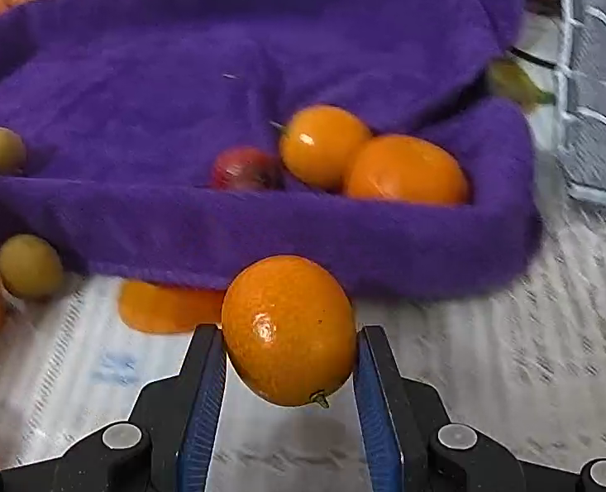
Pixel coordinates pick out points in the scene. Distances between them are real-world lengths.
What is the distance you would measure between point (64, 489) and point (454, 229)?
11.6 centimetres

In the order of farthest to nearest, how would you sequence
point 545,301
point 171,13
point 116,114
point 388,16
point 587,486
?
point 171,13 > point 388,16 > point 116,114 > point 545,301 > point 587,486

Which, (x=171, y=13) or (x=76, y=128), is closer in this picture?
(x=76, y=128)

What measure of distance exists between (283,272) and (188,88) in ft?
0.576

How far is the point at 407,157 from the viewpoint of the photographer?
6.29 inches

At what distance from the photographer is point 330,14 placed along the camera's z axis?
285 mm

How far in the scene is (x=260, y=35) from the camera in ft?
0.953

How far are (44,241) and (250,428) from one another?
0.101m

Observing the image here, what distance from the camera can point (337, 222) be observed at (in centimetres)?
14.5

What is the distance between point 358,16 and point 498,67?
8.8 centimetres

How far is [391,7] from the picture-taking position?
27.3cm

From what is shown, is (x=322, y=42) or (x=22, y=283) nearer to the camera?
(x=22, y=283)

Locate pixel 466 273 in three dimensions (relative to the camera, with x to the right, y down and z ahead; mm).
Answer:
(49, 9, 148)

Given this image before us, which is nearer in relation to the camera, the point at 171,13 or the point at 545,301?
the point at 545,301

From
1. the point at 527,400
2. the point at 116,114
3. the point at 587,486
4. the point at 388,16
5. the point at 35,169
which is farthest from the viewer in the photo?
the point at 388,16

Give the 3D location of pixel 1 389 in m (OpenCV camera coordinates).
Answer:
(-0.104, 0.052, 0.151)

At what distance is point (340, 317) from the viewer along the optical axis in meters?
0.113

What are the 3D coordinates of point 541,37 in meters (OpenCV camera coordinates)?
(0.151, -0.128, 0.276)

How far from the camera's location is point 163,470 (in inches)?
2.91

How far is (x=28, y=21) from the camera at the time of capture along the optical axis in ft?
1.052

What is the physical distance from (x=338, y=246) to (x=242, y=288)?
4.2cm

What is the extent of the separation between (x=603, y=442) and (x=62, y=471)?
0.447 feet

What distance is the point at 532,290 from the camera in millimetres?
160
